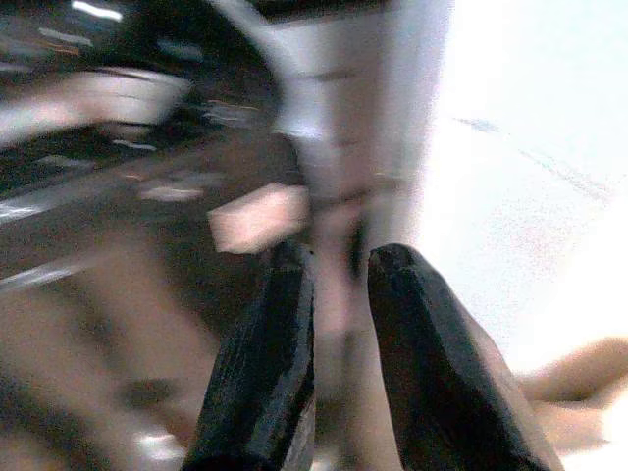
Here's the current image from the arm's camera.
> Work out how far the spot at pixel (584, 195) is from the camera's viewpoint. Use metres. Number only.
0.194
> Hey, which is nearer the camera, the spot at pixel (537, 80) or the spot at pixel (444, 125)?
spot at pixel (537, 80)
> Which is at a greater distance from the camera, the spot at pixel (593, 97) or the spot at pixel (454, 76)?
spot at pixel (454, 76)
